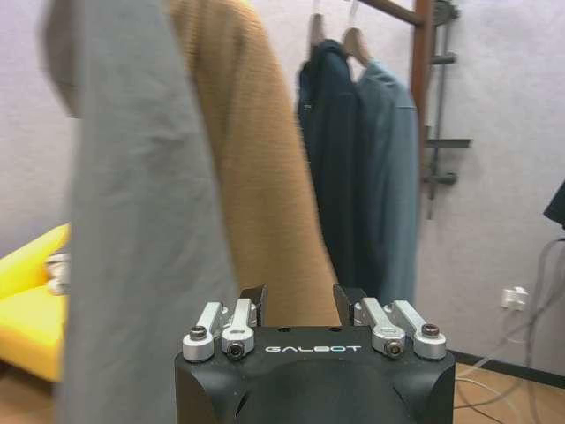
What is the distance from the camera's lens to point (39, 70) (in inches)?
74.87

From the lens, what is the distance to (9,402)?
52.57 inches

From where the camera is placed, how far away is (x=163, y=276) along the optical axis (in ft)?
0.633

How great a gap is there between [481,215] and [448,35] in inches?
32.37

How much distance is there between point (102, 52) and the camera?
0.561ft

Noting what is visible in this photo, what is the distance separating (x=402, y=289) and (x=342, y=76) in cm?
32.3

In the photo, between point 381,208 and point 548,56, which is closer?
point 381,208

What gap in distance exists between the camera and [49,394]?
4.503ft

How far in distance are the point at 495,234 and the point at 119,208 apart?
5.829ft

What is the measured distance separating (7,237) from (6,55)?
3.086 ft

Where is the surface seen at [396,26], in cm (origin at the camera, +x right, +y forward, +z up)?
(52.7, 161.4, 88.5)

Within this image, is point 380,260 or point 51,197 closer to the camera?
point 380,260

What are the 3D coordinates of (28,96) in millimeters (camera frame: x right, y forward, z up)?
(-1391, 1872, 648)

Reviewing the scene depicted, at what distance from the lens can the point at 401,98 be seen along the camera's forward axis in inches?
20.20

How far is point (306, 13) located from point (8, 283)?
1.940 m

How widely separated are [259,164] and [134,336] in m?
0.142

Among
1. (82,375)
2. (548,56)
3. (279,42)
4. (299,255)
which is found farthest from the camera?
(279,42)

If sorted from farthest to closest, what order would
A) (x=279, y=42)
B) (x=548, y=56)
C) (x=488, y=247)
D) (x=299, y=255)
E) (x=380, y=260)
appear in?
(x=279, y=42), (x=488, y=247), (x=548, y=56), (x=380, y=260), (x=299, y=255)

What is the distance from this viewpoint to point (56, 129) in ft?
6.625

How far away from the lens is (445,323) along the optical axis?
5.747ft

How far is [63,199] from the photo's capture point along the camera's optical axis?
6.729 ft

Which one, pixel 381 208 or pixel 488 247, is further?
pixel 488 247

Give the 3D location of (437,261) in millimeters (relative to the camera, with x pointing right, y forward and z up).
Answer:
(766, 1729, -230)
